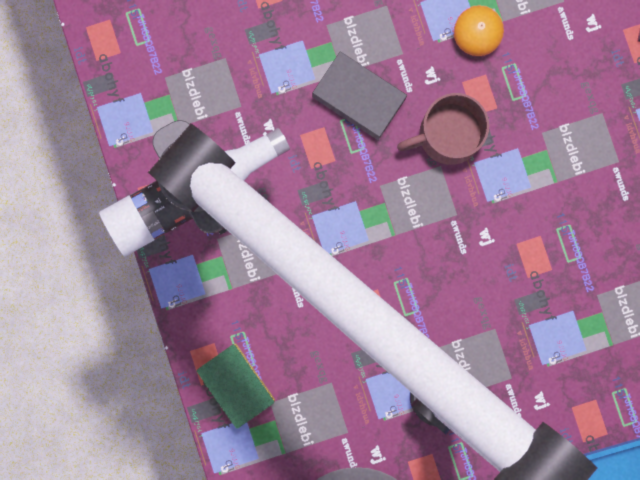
Out of the spot at <265, 236> and the box at <359, 95>, which is closer in? spot at <265, 236>
Out of the spot at <163, 227> and the spot at <635, 451>, which is closer in? spot at <163, 227>
Find the distance between the sponge at <236, 385> and the camera. I need it in metres. No need to be exact. Digits only. 1.7
How far back from the lens is the mug at <451, 129> in metres? No need to be exact. Digits only. 1.8
Depth estimate for the spot at <475, 16>, please. I need it in metres. No need to be exact. Digits only. 1.7
Could you estimate how far the spot at <173, 237> is from the camera in metres? No need to be exact. Digits only. 1.8
Not the pixel distance, the real one: how far is the box at <359, 95> from the sponge at <236, 385> in metres? No need to be exact. Digits only. 0.4
the depth at the spot at <210, 386> in metres? No need to be exact. Digits only. 1.7
